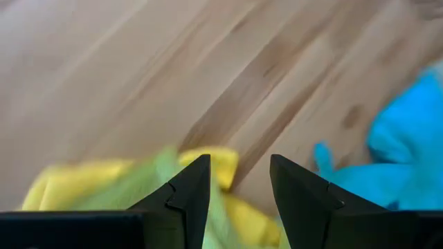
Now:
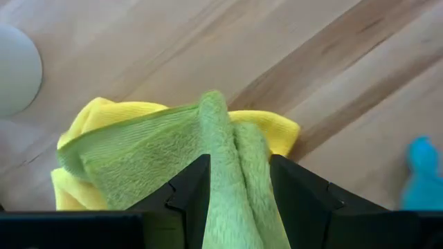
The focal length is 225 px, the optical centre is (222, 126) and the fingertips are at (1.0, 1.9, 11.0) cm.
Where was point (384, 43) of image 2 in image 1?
[283, 80]
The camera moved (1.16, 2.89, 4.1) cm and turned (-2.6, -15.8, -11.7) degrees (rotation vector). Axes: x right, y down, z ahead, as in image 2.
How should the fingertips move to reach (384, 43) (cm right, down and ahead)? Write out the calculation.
In image 1: (283, 80)
Lens distortion: small
With the camera's turn undone = (283, 80) rotated by (2.6, 15.8, 11.7) degrees = (369, 85)
Shift in y = 85 - 43 = 42 px
Pixels from centre = 85 - 126 = -41 px
Depth = (focal length * move down - pixels from centre * move ahead) / shift = (225 * 2.89 - (-41) * 4.1) / 42 = (650.25 - (-168.1)) / 42 = 818.35 / 42 = 19.5 cm
Right of the camera ≈ 14.2 cm
Down from the camera ≈ -7.3 cm
From the fingertips = (right, down, depth) - fingertips = (14.2, -7.3, 19.5) - (1.0, 1.9, 11.0) = (13.2, -9.2, 8.5) cm
Is that point where the fingertips would close? no
